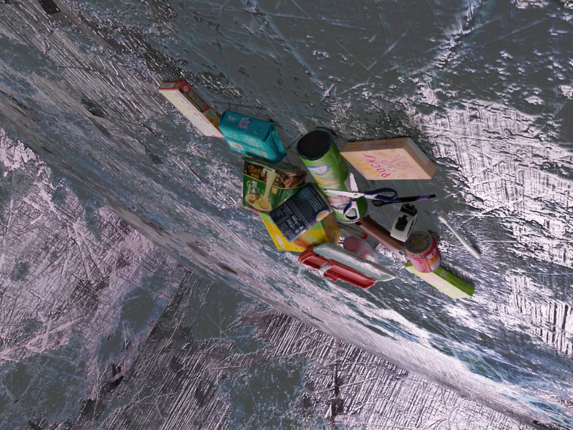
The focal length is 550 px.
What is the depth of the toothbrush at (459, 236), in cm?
108.0
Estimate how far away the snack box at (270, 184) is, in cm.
116.0
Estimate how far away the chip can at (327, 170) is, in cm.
105.9
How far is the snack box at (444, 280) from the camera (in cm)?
134.3
